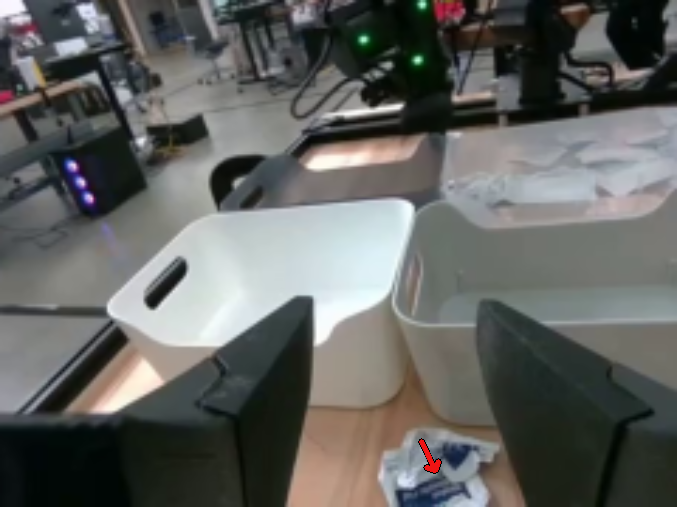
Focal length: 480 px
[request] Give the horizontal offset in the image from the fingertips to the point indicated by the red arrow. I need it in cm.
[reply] right by 2.9
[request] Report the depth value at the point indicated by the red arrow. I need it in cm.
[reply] 25.9
